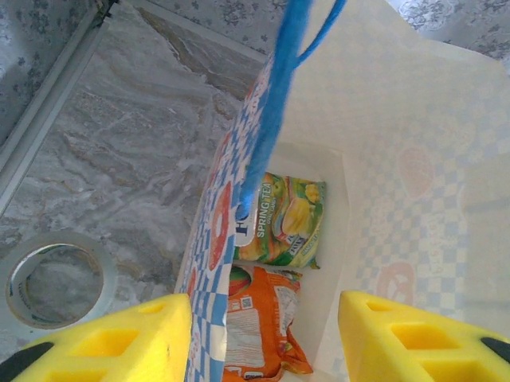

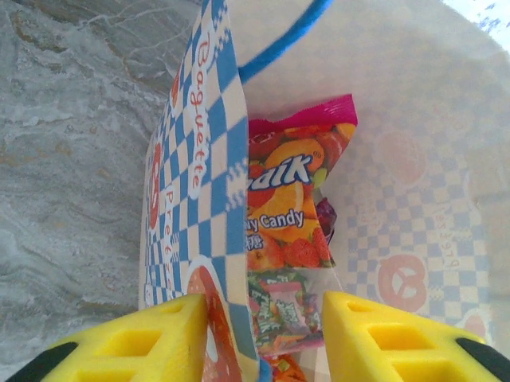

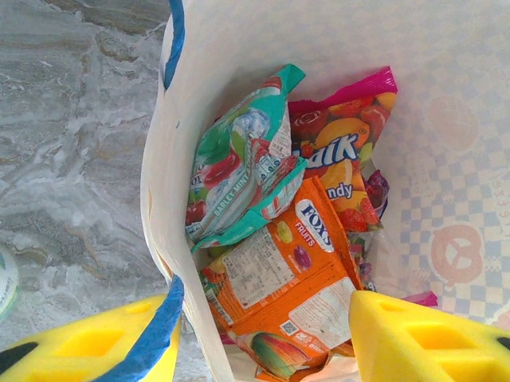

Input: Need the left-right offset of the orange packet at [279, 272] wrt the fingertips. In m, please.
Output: right by 0.013 m
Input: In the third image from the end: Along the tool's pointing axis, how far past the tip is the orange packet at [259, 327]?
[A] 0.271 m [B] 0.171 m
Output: [B]
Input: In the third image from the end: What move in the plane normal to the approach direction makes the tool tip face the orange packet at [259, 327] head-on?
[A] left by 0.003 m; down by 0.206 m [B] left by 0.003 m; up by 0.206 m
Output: [A]
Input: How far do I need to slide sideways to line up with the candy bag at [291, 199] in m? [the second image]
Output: right by 0.019 m
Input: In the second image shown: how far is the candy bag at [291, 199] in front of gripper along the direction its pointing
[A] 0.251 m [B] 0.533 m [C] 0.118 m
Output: [C]
